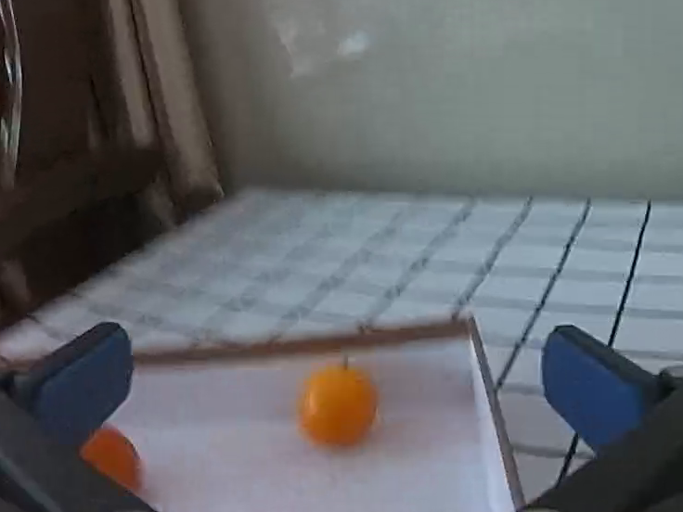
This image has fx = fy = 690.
> Find the true width of the orange @ (337, 407).
Around 1.3 in across.
> What's the distance to the orange @ (337, 407) from the camera position?
Estimated at 10.9 in.
